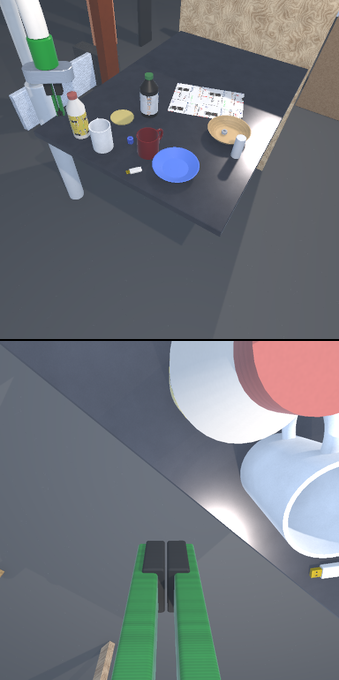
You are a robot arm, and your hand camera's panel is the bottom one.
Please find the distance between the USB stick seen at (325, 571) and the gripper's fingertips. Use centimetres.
26.5 centimetres
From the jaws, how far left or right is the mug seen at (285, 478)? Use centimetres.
right by 7.7 centimetres
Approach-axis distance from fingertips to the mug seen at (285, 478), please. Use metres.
0.063 metres
